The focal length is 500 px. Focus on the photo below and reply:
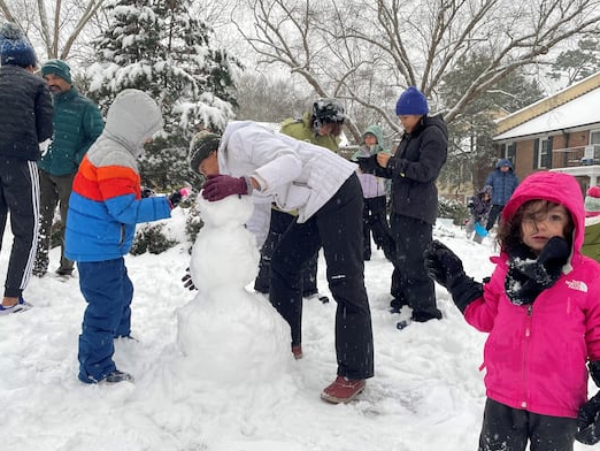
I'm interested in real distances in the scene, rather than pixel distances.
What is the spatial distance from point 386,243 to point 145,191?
298 centimetres

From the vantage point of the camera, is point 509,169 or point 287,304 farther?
point 509,169

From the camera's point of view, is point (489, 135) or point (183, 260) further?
point (489, 135)

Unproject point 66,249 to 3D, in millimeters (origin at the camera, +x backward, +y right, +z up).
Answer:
(-2839, -1318, -133)

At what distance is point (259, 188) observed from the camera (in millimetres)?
2597

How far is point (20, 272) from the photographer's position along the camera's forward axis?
156 inches

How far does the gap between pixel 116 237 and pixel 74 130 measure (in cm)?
235

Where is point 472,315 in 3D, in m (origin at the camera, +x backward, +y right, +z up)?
(-2.07, 0.72, -0.37)

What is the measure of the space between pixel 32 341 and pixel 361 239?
7.60 feet

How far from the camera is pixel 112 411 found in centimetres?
256

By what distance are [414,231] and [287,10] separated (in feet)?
47.0

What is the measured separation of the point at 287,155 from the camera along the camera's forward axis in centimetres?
272

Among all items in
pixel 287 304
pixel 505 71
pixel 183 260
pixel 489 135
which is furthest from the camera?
pixel 489 135

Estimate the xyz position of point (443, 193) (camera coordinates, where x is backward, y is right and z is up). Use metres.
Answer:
(-32.92, 9.41, 2.07)

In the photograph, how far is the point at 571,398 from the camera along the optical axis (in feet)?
5.77

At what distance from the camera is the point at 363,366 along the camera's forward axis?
2937 millimetres

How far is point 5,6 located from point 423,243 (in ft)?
47.5

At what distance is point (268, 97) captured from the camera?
32015 mm

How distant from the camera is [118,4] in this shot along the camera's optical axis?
1060 centimetres

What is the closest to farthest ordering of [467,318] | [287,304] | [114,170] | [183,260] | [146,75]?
1. [467,318]
2. [114,170]
3. [287,304]
4. [183,260]
5. [146,75]

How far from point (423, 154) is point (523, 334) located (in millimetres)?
2353

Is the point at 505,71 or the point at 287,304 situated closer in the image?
the point at 287,304

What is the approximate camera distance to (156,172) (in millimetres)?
10203
